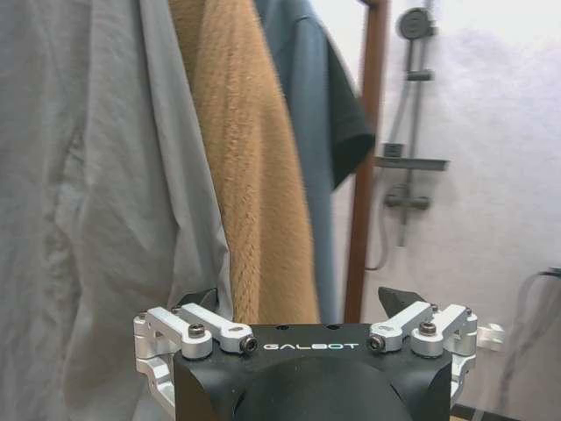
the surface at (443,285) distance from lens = 1.5 m
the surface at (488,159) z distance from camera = 1.4 m
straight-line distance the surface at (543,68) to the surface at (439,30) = 0.4 m
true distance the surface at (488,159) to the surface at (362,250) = 1.0 m
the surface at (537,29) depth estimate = 1.3 m
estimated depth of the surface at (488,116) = 1.4 m
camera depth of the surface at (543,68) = 1.3 m
